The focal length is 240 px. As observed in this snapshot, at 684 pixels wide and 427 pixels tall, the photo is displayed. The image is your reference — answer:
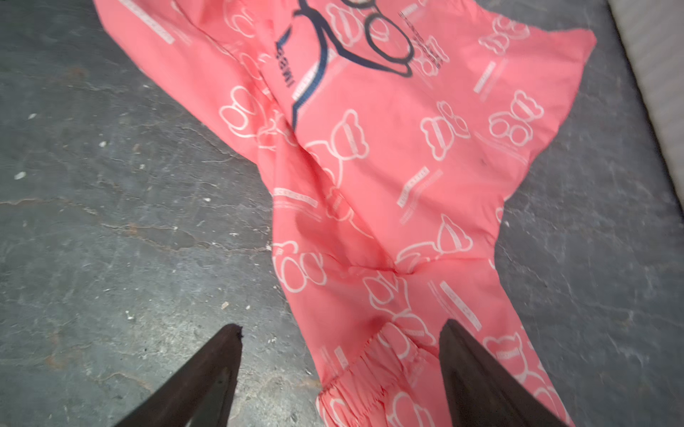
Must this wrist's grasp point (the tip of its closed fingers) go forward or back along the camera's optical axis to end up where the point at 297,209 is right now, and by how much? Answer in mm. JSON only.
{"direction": "forward", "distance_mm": 91}

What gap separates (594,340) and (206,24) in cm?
43.3

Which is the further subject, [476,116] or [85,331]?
[476,116]

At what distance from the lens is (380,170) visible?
0.186m

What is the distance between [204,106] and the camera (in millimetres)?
209

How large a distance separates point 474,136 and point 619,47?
0.860ft

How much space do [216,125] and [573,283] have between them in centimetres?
34.4

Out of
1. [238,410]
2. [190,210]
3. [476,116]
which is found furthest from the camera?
[476,116]

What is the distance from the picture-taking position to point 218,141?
8.95 inches

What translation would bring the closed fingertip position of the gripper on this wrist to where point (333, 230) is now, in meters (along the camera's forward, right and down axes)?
(0.102, -0.004, -0.035)

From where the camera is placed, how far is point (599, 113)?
0.869 feet

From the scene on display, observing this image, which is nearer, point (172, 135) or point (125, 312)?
point (125, 312)

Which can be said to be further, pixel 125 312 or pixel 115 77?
pixel 115 77

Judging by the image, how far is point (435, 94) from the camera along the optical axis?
21.7cm

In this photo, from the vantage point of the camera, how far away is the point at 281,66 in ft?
0.639

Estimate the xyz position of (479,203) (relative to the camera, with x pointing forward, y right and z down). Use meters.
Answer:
(0.202, 0.120, -0.005)

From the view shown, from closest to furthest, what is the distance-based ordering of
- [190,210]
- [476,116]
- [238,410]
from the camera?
1. [238,410]
2. [190,210]
3. [476,116]

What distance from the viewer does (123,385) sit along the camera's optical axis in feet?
0.574

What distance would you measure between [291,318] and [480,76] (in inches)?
11.42

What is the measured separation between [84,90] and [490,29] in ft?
1.453

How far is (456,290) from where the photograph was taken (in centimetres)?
18.7

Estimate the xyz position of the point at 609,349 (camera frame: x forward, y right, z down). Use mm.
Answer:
(201, 228, 110)

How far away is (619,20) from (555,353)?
37.2 cm

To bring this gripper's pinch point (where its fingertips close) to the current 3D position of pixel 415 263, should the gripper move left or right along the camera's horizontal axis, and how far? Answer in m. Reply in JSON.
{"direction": "right", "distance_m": 0.063}

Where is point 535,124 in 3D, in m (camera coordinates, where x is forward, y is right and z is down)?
(0.238, 0.198, -0.079)

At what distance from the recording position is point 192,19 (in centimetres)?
22.0

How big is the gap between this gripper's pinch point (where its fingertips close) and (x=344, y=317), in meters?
0.079
